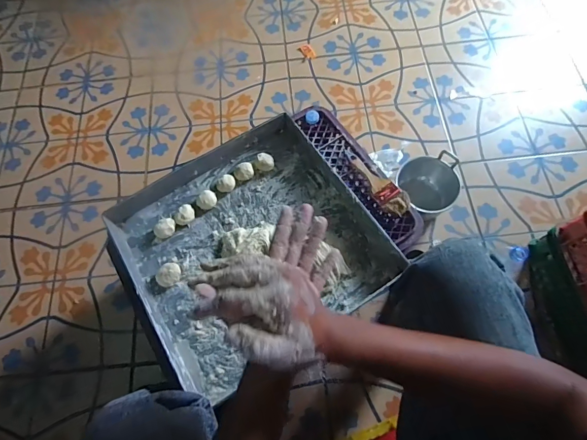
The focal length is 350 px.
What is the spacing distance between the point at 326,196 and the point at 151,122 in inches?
30.94

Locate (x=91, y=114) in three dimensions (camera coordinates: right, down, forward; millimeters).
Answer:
(-720, -375, 1254)

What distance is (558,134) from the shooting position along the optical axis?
1.149 meters

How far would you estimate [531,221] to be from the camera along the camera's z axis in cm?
102.6

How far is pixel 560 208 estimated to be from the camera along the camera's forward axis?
1.040 meters

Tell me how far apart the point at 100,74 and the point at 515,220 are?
1520 millimetres

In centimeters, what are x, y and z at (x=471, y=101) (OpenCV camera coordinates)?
(61.0, -40.6, 120.8)

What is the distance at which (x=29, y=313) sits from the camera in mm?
1013

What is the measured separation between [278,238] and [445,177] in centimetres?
75.0

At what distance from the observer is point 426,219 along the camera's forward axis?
105.2 cm

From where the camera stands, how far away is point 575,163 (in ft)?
3.588

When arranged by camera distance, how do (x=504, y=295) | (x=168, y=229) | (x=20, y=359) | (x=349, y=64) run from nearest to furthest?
1. (x=504, y=295)
2. (x=168, y=229)
3. (x=20, y=359)
4. (x=349, y=64)

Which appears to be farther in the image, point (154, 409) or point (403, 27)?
point (403, 27)

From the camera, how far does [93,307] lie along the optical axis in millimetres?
1003

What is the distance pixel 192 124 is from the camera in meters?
1.215

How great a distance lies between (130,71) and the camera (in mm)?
1344

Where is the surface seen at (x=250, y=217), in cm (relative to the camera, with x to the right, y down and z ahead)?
(-9.5, -0.6, 77.7)

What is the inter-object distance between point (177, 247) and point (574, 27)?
168.4cm

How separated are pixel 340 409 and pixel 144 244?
61.6cm

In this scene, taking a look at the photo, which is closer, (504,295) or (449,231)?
(504,295)

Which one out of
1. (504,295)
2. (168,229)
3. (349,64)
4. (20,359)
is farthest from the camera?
(349,64)

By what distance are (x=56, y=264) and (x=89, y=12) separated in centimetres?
110.8

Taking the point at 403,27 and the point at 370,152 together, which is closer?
the point at 370,152
